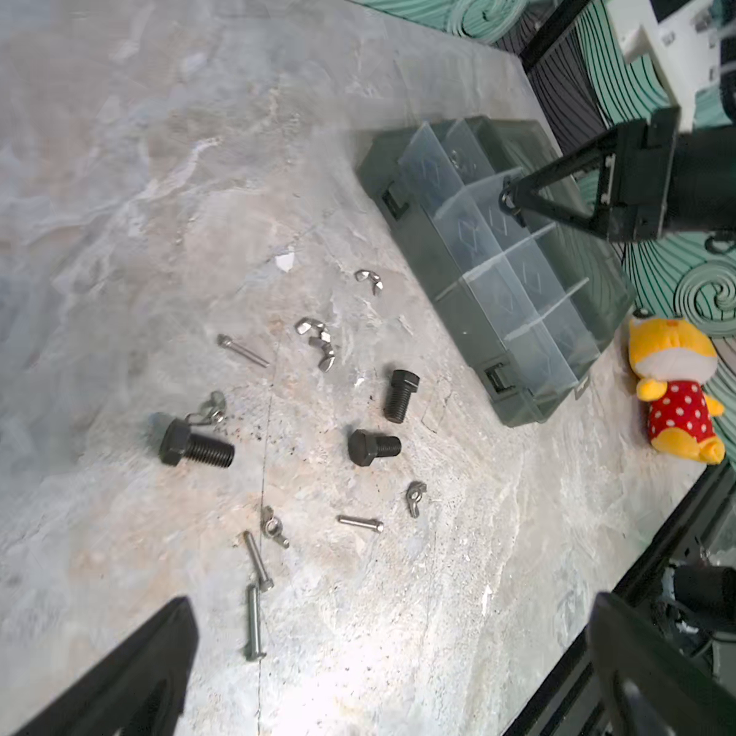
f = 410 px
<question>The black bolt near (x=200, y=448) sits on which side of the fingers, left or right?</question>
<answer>left</answer>
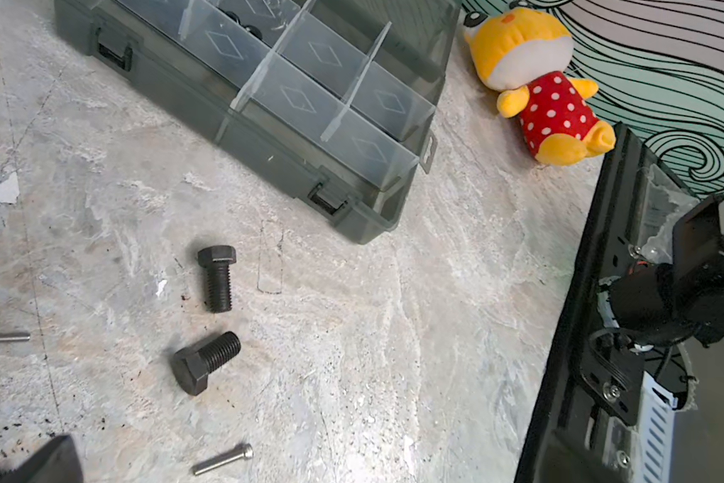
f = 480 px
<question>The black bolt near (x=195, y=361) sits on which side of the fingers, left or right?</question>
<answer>left</answer>
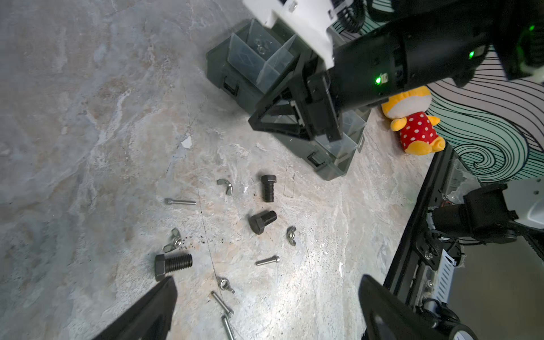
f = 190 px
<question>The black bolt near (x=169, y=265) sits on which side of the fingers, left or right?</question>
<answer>left</answer>
